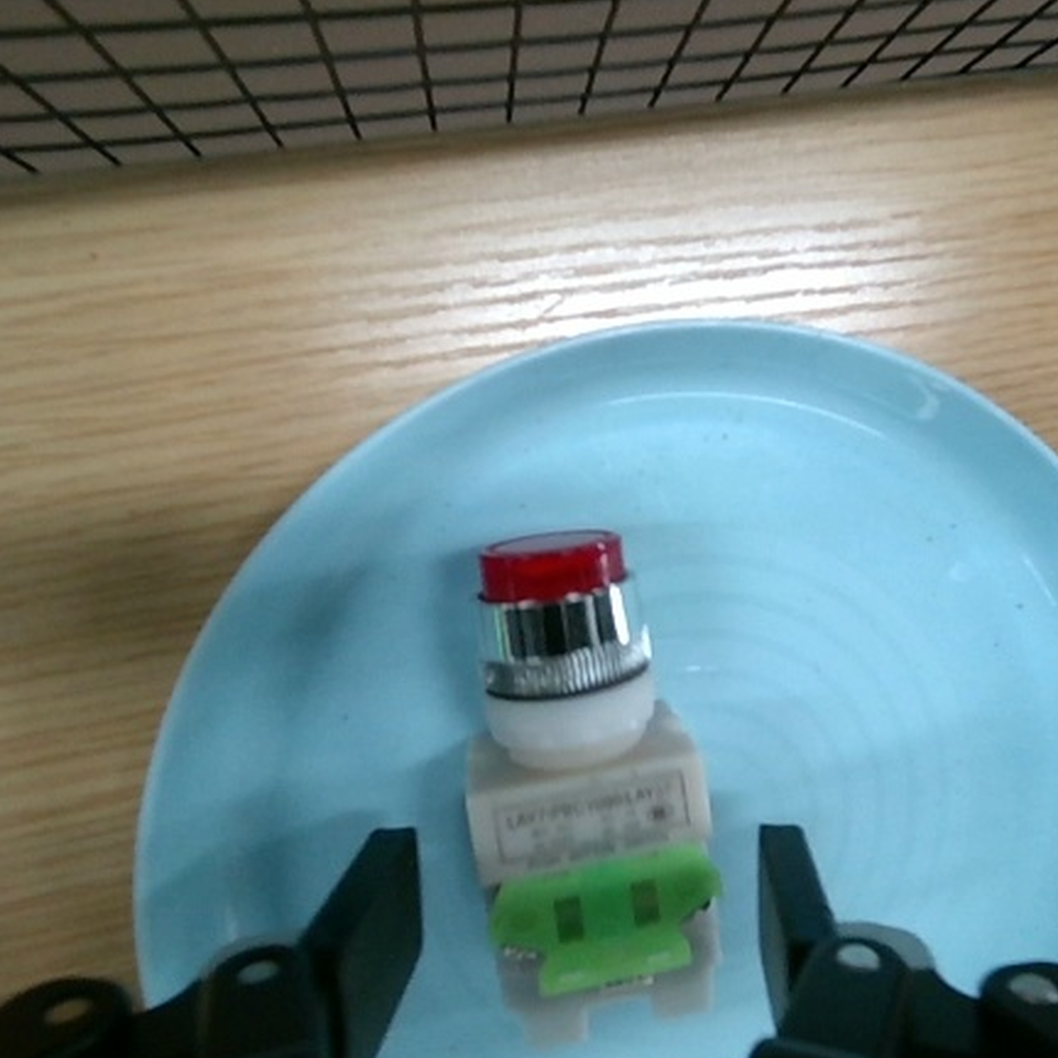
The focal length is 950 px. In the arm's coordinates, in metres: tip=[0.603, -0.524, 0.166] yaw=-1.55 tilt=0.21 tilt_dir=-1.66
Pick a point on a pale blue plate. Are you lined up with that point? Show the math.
Pale blue plate: at (917, 664)
Where the gripper would land: (589, 874)
Error right in the image ≈ 0.067 m
Error up in the image ≈ 0.030 m
Image right, in the arm's axes = (cos(yaw), sin(yaw)) = (cos(-1.55), sin(-1.55)) = (0.021, -1.000)
Image up, in the arm's axes = (-sin(yaw), cos(yaw)) = (1.000, 0.021)
Move = error right · image right + error up · image up = 0.067 · (0.021, -1.000) + 0.030 · (1.000, 0.021) = (0.031, -0.066) m
Target = tip + move = (0.603, -0.524) + (0.031, -0.066) = (0.634, -0.590) m
Distance to move = √(0.031² + (-0.066)²) = 0.073 m
Lined up (within 0.02 m)? 0.073 ≥ 0.02, so no
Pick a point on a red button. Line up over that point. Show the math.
Red button: at (540, 566)
Where the gripper would land: (589, 874)
Error right in the image ≈ -0.007 m
Error up in the image ≈ 0.054 m
Image right, in the arm's axes = (cos(yaw), sin(yaw)) = (cos(-1.55), sin(-1.55)) = (0.021, -1.000)
Image up, in the arm's axes = (-sin(yaw), cos(yaw)) = (1.000, 0.021)
Move = error right · image right + error up · image up = -0.007 · (0.021, -1.000) + 0.054 · (1.000, 0.021) = (0.054, 0.008) m
Target = tip + move = (0.603, -0.524) + (0.054, 0.008) = (0.657, -0.516) m
Distance to move = √(0.054² + 0.008²) = 0.055 m
Lined up already (within 0.02 m)? 0.055 ≥ 0.02, so no
